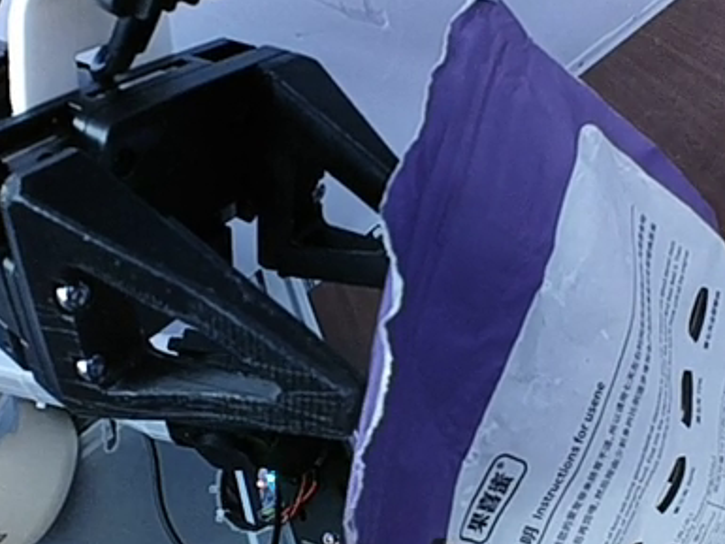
pixel x=678, y=38 or pixel x=405, y=196 nearer to camera
=> pixel x=405, y=196
In terms of distance from the camera, does pixel x=592, y=32 exceed pixel x=328, y=479?
=> yes
How far apart, point to point, are pixel x=592, y=32 and pixel x=451, y=366? [metres] No need to be exact.
=> around 0.57 m
Which object has the greater depth, pixel x=483, y=64 or pixel x=707, y=304?
=> pixel x=707, y=304
